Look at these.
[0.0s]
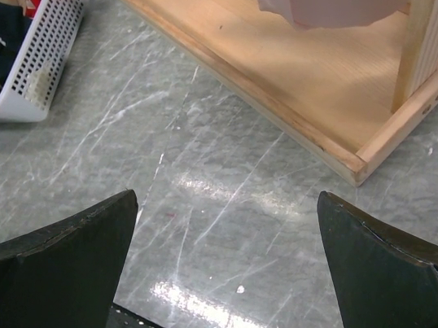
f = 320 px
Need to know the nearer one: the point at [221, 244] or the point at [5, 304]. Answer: The point at [5, 304]
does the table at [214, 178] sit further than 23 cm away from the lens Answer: Yes
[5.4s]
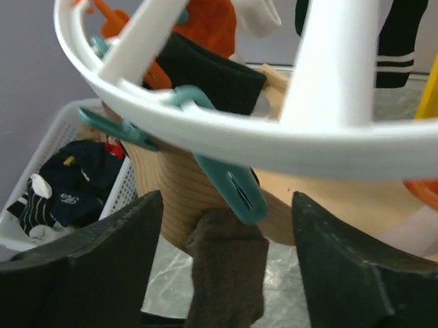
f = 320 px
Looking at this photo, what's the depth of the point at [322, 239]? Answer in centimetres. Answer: 9.4 cm
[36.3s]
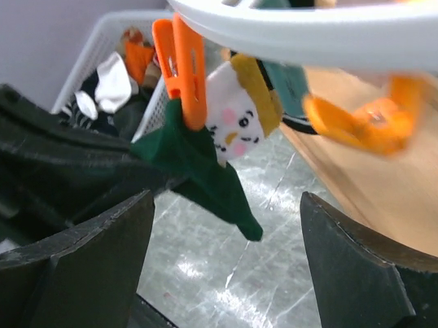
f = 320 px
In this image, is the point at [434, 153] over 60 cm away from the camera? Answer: No
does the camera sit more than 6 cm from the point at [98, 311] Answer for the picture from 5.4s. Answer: Yes
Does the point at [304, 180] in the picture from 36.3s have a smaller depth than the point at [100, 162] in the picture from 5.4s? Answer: Yes
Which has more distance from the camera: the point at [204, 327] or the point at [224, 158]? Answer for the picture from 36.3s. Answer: The point at [204, 327]
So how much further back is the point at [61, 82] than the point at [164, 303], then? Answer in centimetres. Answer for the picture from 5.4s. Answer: 21.2 cm
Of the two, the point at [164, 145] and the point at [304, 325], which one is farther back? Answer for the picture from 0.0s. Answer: The point at [164, 145]
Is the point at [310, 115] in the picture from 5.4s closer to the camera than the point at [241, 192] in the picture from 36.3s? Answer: Yes
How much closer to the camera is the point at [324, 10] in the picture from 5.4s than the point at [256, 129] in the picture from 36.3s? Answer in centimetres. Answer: 10.0 cm
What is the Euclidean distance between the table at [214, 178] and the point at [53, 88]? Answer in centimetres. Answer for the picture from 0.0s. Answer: 39.0 cm
